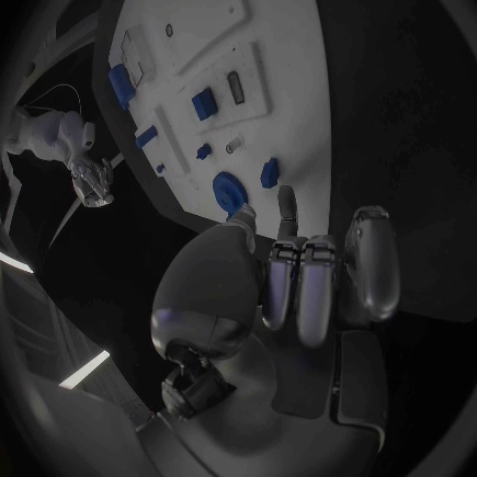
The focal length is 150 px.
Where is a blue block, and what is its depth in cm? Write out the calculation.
Pixel: (205, 105)
Edge pixels: (200, 94), (209, 115)
Apparent size = √((209 - 200)² + (115 - 94)²) = 23 px
Actual size ≈ 2.0 cm
Distance from the camera = focal length × actual size / apparent size = 150 × 2.0 / 23 = 13.0 cm
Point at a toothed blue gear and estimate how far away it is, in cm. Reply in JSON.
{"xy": [230, 194], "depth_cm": 20.2}
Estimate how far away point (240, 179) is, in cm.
19.6
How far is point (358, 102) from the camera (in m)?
0.082
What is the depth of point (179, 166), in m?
0.233
